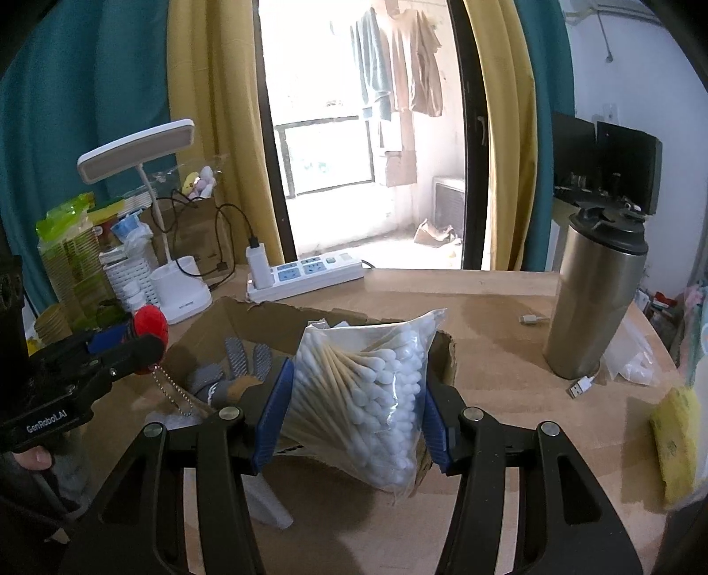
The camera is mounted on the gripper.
Report the depth value at the point at (404, 169).
Answer:
219.3 centimetres
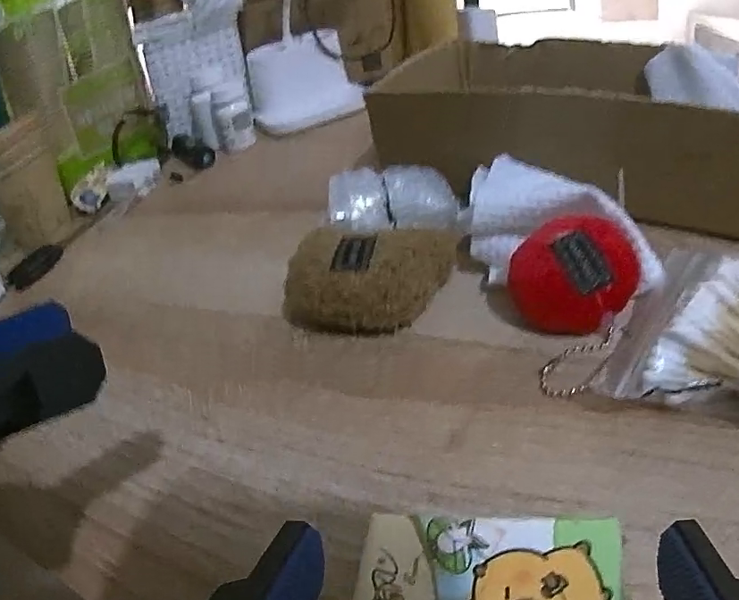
Report the depth value at the point at (477, 202).
Answer:
22.1 centimetres
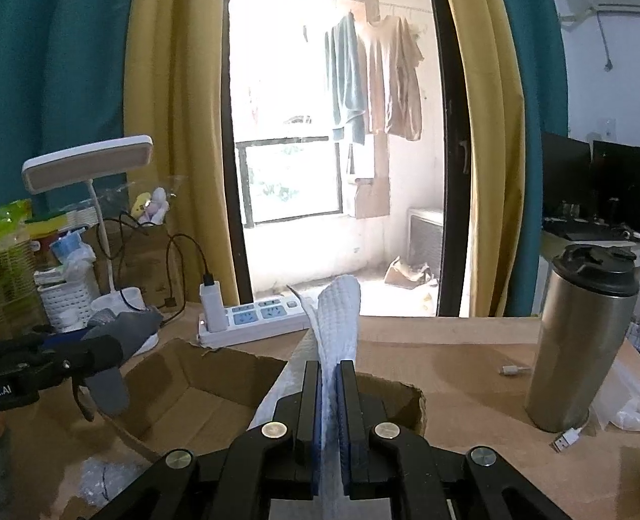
Report the depth value at the point at (419, 243).
Answer:
243.6 centimetres
